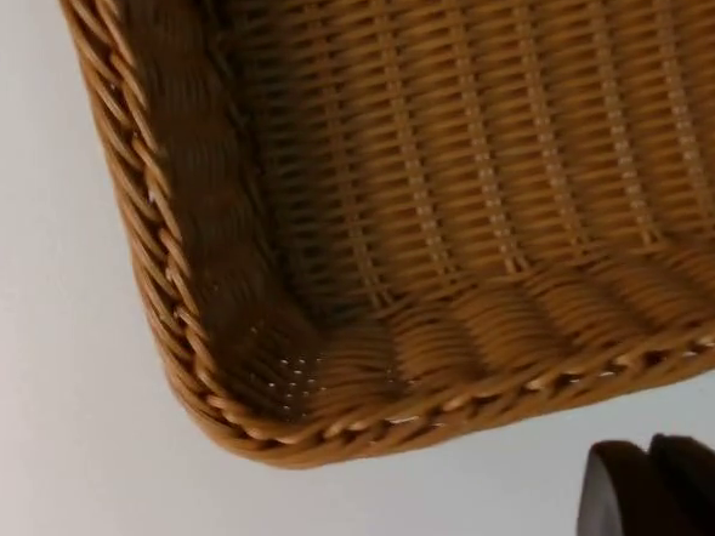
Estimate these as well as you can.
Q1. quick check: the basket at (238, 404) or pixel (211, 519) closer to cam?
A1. basket at (238, 404)

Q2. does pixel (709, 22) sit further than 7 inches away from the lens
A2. yes

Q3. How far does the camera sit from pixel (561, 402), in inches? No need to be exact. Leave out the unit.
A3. 8

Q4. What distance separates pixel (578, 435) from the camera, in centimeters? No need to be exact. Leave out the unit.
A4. 27

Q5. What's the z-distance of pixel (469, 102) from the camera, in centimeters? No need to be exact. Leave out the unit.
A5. 26

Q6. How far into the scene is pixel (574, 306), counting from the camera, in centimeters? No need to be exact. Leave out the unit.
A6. 23

